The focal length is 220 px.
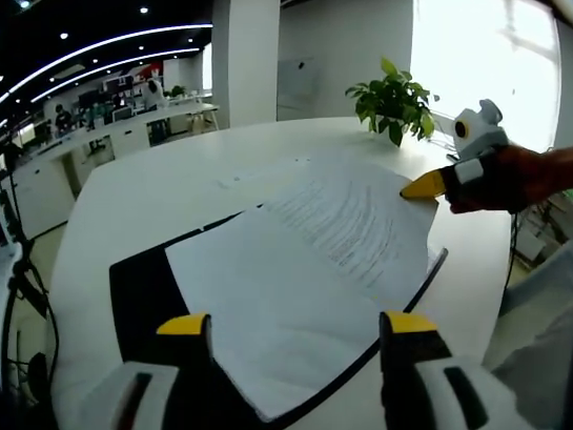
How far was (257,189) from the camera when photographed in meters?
0.486

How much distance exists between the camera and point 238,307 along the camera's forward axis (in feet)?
0.794

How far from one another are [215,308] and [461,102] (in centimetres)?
263.0

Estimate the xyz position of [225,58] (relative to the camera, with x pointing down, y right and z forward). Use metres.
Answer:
(-1.932, -0.777, 2.169)

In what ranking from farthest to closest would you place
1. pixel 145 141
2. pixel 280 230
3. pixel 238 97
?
pixel 238 97, pixel 145 141, pixel 280 230

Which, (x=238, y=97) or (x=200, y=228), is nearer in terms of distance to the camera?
(x=200, y=228)

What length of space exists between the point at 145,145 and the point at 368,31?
287.7cm

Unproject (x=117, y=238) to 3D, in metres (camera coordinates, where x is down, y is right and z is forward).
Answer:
(0.045, -0.331, 0.338)

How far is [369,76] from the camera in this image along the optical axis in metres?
2.175

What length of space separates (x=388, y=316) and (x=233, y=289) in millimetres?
208

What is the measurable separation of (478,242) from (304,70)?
131.26 inches

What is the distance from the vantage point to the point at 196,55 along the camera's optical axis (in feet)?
17.285

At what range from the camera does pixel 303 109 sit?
3.164 meters

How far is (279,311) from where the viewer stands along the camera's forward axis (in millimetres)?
237

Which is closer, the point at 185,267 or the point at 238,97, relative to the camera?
the point at 185,267

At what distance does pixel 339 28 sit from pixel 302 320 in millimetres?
3304

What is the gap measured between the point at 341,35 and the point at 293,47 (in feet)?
2.963

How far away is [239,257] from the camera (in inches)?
12.21

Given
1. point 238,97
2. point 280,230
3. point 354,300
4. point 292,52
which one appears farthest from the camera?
point 292,52

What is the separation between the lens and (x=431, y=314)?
22.2cm

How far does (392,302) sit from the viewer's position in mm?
236

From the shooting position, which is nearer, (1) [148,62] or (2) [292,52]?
(2) [292,52]

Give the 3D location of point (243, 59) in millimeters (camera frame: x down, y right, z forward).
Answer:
(-1936, -560, 2234)
